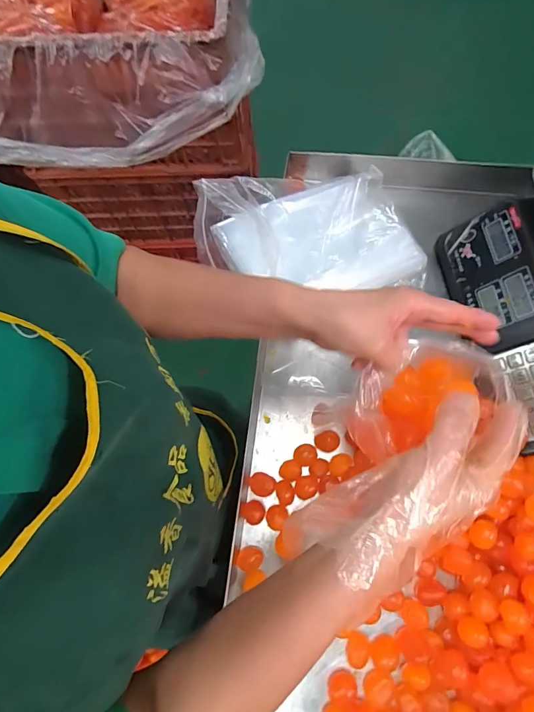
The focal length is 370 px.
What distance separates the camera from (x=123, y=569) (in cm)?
20.9

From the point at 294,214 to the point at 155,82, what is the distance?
297mm

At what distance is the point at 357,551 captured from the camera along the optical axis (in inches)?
8.72

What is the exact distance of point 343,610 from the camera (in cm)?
22.1

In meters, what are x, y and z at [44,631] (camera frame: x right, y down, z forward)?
(-0.104, 0.131, 0.167)

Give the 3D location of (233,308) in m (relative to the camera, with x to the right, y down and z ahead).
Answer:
(-0.027, -0.037, 0.322)

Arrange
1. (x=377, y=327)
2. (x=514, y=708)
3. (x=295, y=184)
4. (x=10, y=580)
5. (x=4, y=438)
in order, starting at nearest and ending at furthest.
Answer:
(x=10, y=580)
(x=4, y=438)
(x=377, y=327)
(x=514, y=708)
(x=295, y=184)

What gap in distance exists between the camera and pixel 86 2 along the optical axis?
2.368 feet

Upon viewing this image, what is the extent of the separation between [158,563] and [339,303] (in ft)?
0.73

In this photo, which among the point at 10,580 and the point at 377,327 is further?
the point at 377,327

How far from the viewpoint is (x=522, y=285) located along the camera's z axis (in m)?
0.47

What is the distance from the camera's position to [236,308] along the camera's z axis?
0.32 m

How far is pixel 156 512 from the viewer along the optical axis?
9.48 inches

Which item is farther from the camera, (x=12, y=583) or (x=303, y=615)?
(x=303, y=615)

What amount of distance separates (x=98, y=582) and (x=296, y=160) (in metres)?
0.61

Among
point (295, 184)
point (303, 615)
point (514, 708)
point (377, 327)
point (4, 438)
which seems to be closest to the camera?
point (4, 438)

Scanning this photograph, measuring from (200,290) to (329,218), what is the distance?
0.31 meters

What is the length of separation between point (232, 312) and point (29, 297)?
0.15m

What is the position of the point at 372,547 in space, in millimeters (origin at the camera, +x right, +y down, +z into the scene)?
(68, 124, 223)

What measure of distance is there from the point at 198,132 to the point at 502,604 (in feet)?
2.53

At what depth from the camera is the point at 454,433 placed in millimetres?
248

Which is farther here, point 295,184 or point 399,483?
point 295,184

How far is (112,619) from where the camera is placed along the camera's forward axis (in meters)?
0.20
